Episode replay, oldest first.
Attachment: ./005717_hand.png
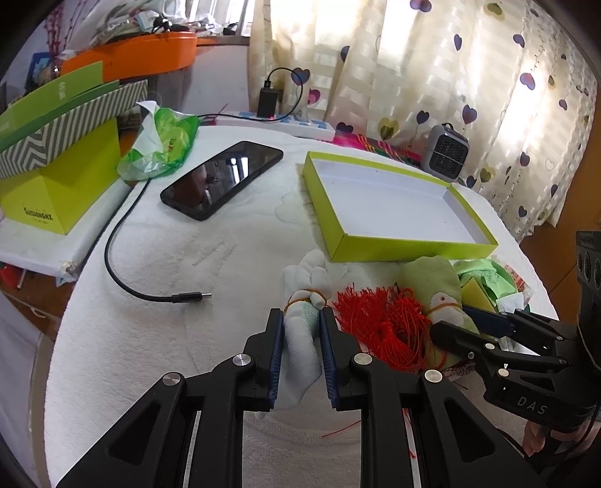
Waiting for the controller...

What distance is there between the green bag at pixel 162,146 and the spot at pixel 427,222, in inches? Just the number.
14.7
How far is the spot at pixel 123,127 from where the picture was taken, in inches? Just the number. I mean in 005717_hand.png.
12.1
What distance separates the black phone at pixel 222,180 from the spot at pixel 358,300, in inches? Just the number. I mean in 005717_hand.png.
7.5
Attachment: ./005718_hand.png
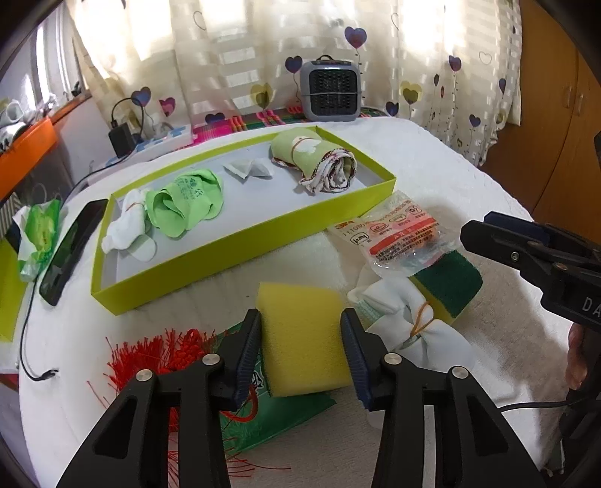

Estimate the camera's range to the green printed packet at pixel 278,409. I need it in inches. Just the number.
4.1
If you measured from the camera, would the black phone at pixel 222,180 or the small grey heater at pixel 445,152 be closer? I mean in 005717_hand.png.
black phone
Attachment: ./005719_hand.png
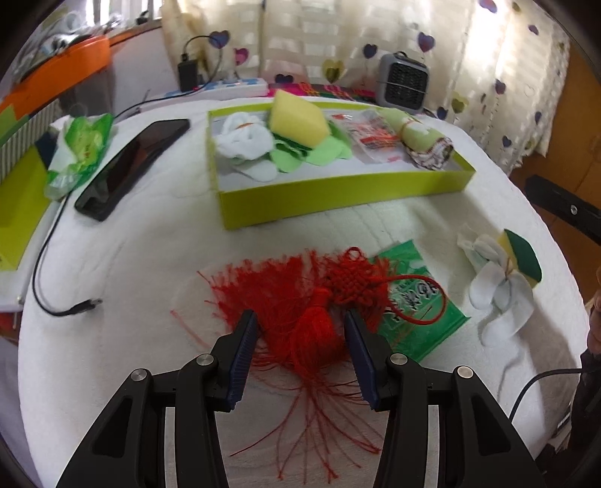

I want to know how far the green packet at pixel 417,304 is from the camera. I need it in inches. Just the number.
5.1
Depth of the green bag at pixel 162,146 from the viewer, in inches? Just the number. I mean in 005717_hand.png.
9.3
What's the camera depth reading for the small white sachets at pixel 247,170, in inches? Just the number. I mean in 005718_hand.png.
8.8
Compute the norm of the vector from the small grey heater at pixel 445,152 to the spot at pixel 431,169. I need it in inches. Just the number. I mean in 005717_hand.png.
2.3
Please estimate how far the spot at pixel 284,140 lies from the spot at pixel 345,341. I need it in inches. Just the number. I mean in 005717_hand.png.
14.8
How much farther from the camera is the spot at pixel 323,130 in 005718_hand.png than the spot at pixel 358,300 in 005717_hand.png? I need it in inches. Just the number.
3.3
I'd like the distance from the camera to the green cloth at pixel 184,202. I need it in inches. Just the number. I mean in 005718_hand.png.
7.6
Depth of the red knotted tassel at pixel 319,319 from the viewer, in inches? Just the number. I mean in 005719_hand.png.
4.6
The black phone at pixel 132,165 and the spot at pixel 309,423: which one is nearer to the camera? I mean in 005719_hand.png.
spot at pixel 309,423
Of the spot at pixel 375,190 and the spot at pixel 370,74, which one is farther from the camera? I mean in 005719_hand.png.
spot at pixel 370,74
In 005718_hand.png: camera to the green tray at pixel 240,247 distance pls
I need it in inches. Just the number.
6.5
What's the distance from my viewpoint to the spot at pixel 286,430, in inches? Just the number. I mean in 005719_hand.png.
3.6
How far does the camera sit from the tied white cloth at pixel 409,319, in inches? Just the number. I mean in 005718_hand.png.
4.7
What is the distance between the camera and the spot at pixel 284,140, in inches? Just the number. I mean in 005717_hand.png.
14.8
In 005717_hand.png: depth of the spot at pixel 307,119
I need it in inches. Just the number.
18.1
